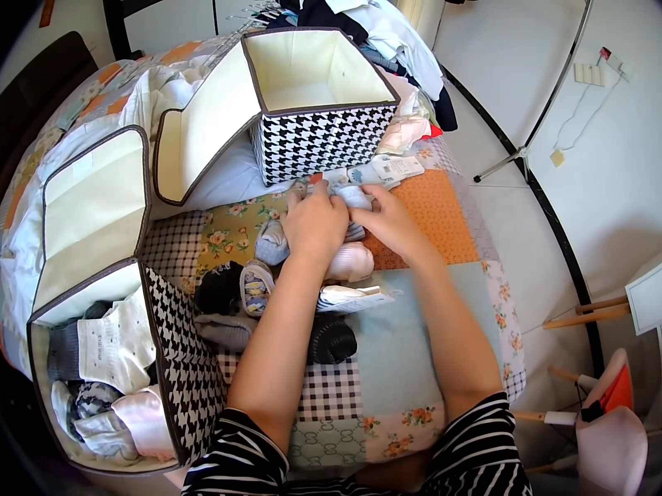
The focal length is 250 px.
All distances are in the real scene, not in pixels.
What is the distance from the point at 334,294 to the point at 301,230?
8.8 cm

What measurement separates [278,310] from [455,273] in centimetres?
26.6

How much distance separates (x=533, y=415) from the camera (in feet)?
1.579

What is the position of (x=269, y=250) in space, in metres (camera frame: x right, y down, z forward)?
(-0.080, 0.004, 0.321)

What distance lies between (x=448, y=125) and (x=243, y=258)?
809mm

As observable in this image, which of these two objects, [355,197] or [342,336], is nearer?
[342,336]

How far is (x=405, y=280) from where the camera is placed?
354 millimetres

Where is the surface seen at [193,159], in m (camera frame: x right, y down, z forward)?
(-0.218, -0.136, 0.341)

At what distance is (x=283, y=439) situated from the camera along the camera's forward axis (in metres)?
0.218

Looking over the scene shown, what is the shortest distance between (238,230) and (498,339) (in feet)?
1.450

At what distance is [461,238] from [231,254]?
14.65 inches

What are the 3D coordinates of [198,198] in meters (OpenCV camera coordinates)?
(-0.210, -0.077, 0.358)

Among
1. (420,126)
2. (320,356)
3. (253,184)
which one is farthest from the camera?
(420,126)

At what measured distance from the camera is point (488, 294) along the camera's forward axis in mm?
342

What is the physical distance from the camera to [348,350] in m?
0.282

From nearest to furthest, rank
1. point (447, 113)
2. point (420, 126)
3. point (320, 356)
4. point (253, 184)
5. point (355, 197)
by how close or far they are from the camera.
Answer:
point (320, 356) < point (355, 197) < point (253, 184) < point (420, 126) < point (447, 113)

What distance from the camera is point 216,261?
36.1cm

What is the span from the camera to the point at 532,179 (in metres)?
1.154

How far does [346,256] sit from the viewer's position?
1.067 ft

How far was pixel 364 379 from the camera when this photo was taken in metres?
0.288

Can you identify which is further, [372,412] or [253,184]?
[253,184]

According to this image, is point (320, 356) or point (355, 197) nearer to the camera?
point (320, 356)

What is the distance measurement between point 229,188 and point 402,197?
296 millimetres
